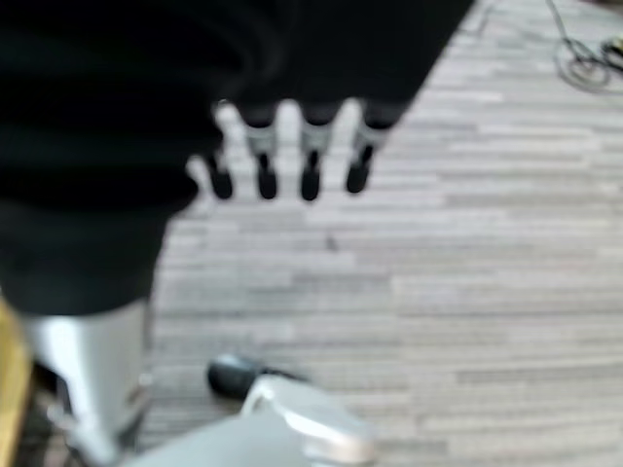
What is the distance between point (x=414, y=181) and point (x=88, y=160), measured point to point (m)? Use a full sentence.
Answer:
A string stretched from point (x=414, y=181) to point (x=88, y=160) would measure 0.783 meters.
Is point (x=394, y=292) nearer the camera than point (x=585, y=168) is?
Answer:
yep
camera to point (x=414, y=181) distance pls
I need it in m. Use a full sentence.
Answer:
The camera sees point (x=414, y=181) at a depth of 0.768 meters.
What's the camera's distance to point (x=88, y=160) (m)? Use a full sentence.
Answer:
In camera coordinates, point (x=88, y=160) has a depth of 0.080 meters.
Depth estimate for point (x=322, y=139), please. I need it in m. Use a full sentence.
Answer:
Measured from the camera, point (x=322, y=139) is 0.131 meters away.
